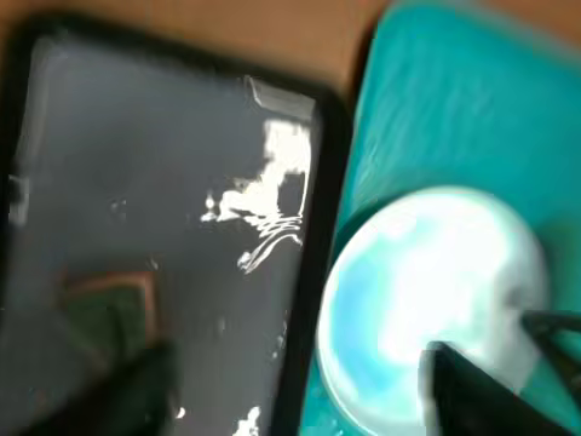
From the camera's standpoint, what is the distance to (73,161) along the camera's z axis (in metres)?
0.232

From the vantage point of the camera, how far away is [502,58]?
301 millimetres

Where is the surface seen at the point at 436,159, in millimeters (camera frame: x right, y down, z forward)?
(111, -45, 296)

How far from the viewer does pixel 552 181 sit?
326mm

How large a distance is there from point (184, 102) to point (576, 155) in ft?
1.071

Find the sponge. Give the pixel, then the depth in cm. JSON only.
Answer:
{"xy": [111, 308], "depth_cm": 21.7}

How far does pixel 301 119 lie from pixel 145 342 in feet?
0.551

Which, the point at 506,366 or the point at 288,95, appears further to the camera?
the point at 506,366

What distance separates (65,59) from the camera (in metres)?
0.226

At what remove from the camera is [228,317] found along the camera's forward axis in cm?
26.0

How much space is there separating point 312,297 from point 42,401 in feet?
0.564

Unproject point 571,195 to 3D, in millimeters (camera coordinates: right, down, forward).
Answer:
(245, -20, 332)

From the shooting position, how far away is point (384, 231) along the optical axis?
0.282 meters

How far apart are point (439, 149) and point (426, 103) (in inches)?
1.42

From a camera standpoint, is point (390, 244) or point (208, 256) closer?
point (208, 256)

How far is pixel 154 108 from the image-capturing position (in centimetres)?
24.1

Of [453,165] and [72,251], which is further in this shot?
[453,165]

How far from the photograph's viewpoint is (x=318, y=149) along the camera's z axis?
0.266 metres
